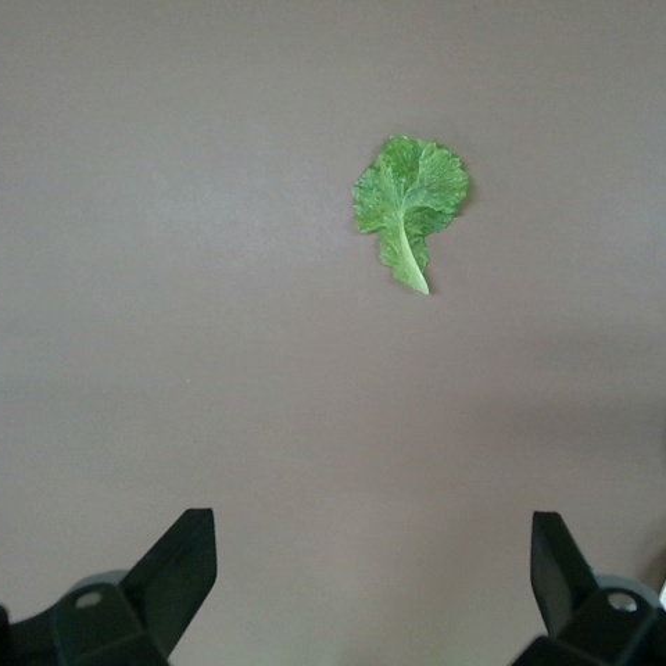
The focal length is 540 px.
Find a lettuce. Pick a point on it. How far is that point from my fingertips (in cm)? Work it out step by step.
Where the fingertips would meet: pixel (373, 542), depth ≈ 16.4 cm
Lettuce: pixel (410, 193), depth ≈ 59.1 cm
Ahead = object depth - fingertip depth = 59.1 - 16.4 = 42.7 cm
Right of the fingertips ≈ 1.4 cm
Down from the fingertips ≈ -22.2 cm
Distance = √(ahead² + right² + down²) = √(42.7² + 1.4² + (-22.2)²) = 48.1 cm
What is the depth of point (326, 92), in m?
0.590
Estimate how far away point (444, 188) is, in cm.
58.6
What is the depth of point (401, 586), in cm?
66.7
